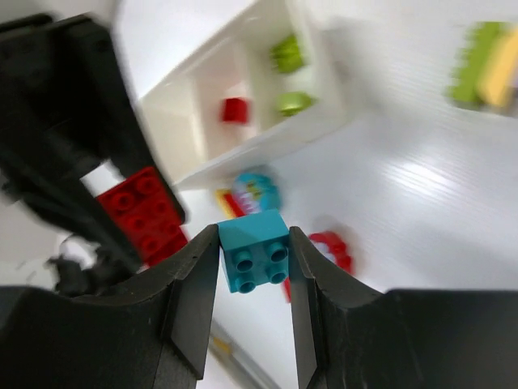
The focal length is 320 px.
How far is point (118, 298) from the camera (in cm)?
6.5
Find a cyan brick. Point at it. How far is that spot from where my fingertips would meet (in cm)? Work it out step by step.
Where the fingertips would meet: pixel (253, 233), depth ≈ 14.9 cm
Cyan brick: pixel (255, 250), depth ≈ 14.2 cm
Ahead = object depth − fingertip depth = 14.2 − 14.9 = -0.7 cm
Right of the fingertips ≈ 0.1 cm
Down from the fingertips ≈ 0.7 cm
Straight-line distance = √(ahead² + right² + down²) = √((-0.7)² + 0.1² + 0.7²) = 1.0 cm
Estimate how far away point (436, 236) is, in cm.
29.8
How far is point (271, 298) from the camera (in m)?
0.41
